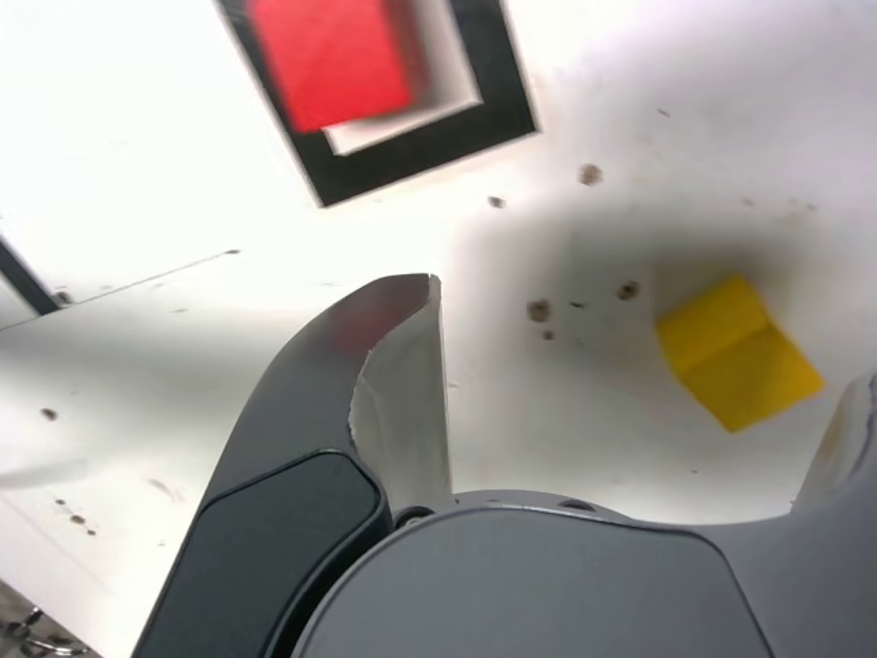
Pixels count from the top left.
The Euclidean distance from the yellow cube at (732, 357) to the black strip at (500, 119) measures 124 mm.
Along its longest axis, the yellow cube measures 55 mm.
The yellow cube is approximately 38 mm in width.
